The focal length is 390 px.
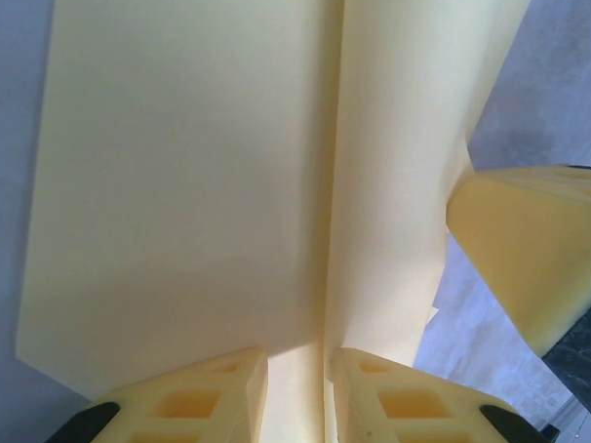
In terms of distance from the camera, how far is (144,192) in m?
0.064

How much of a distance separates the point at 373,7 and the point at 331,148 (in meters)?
0.029

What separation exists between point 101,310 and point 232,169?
3.4cm

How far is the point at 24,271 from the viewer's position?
5.7 cm

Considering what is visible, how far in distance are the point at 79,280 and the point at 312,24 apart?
6.0 cm

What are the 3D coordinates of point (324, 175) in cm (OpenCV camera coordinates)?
(0.6, -1.0, 8.7)

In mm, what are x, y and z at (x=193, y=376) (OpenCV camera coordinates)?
(-20, 30, 73)

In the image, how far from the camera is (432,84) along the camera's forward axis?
0.096 metres

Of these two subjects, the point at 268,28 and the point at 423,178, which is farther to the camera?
the point at 423,178

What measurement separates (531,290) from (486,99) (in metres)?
0.064

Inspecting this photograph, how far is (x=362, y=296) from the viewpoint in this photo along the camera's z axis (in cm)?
10.8

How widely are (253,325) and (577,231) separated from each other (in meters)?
0.066

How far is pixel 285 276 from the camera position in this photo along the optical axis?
0.088m

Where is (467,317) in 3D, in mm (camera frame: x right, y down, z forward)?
(73, 41, 162)

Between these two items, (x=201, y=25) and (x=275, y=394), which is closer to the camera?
(x=201, y=25)

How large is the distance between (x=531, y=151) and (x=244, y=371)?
0.131 m

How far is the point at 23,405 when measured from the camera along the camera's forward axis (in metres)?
0.063

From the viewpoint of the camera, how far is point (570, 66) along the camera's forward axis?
0.136 metres

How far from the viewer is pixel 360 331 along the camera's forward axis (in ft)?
0.373

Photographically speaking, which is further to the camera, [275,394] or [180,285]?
[275,394]

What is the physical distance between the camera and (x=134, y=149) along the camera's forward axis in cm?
6.0
